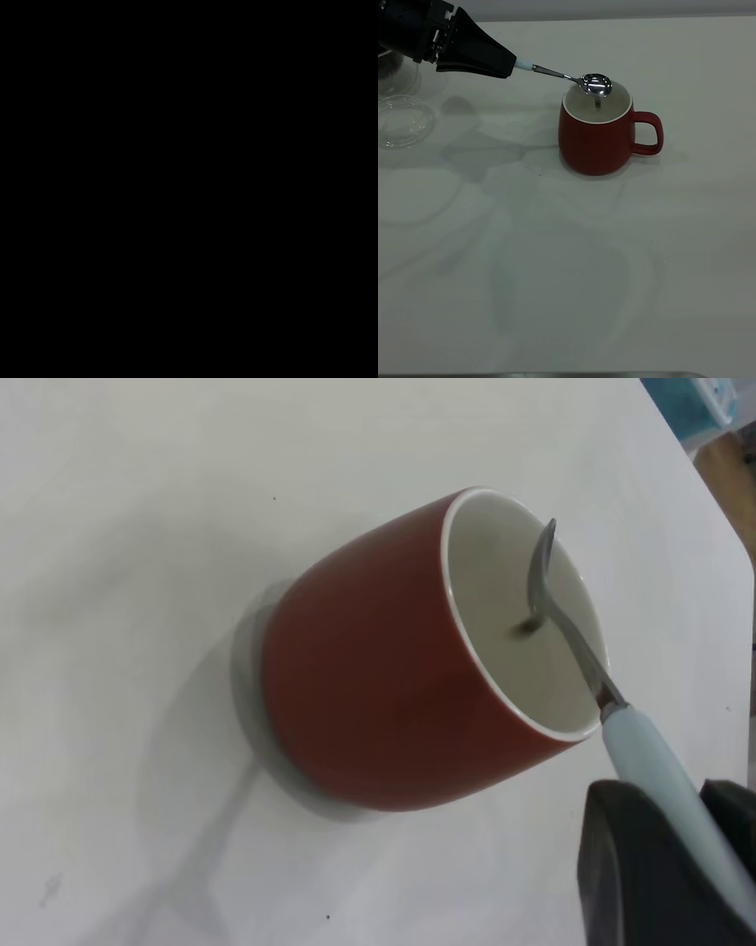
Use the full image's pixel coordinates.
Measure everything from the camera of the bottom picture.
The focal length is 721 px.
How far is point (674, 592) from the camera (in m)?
0.53
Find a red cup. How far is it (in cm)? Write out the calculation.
Pixel: (378, 697)
Edge pixels: (370, 532), (474, 792)
Apparent span = √((474 − 370)² + (792 − 532)²) = 280 px
Physical span ≈ 8.5 cm
Distance from the camera = focal length × physical span / apparent span = 721 × 8.5 / 280 = 21.9 cm
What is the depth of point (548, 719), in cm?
21.9
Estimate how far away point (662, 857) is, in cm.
9.8
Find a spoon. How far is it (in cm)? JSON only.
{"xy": [661, 757], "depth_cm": 12.7}
